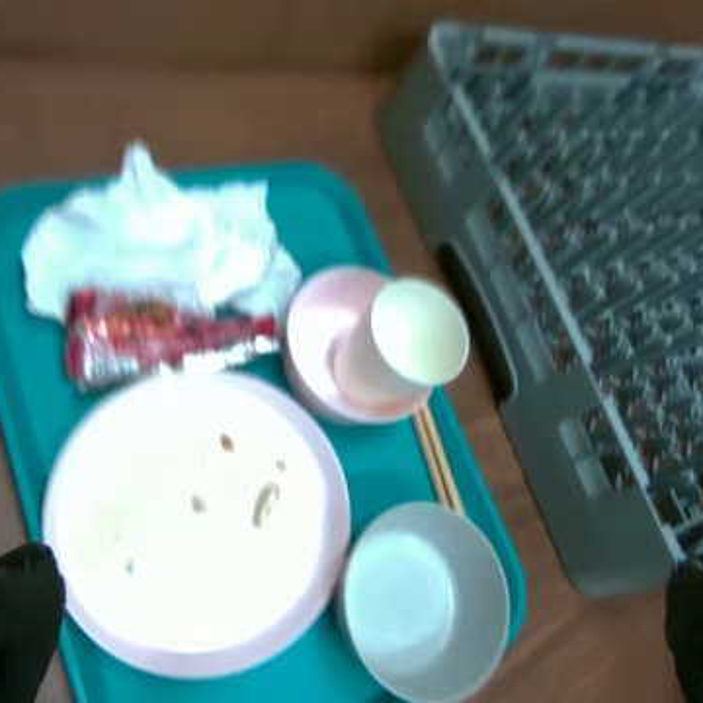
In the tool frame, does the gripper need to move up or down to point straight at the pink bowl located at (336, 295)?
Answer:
Down
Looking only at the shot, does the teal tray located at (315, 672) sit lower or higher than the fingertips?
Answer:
Lower
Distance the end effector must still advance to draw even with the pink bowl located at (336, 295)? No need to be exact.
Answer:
0.36 meters
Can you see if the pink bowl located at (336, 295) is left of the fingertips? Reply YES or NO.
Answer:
YES
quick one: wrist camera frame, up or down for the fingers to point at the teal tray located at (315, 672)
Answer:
Down
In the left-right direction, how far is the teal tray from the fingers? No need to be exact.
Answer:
Left: 0.03 meters
